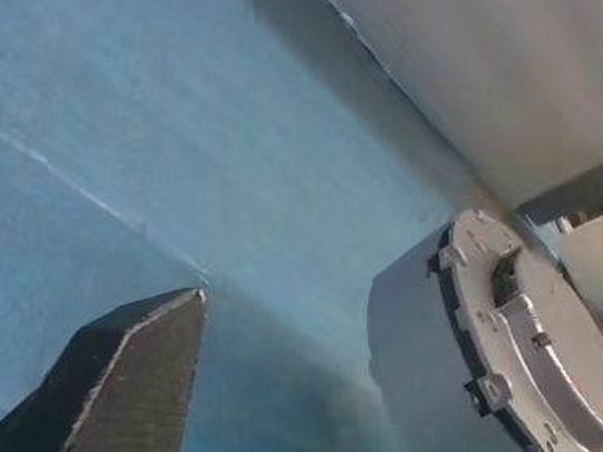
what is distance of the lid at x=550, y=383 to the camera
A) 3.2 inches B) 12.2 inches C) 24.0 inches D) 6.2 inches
D) 6.2 inches
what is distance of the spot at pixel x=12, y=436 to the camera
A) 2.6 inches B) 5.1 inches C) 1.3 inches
A) 2.6 inches
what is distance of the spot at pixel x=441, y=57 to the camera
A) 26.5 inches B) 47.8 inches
A) 26.5 inches
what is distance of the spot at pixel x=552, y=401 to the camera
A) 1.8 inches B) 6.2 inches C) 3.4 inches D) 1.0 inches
B) 6.2 inches
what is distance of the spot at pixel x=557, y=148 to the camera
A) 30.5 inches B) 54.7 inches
A) 30.5 inches
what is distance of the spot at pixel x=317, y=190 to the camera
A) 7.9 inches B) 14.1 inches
B) 14.1 inches
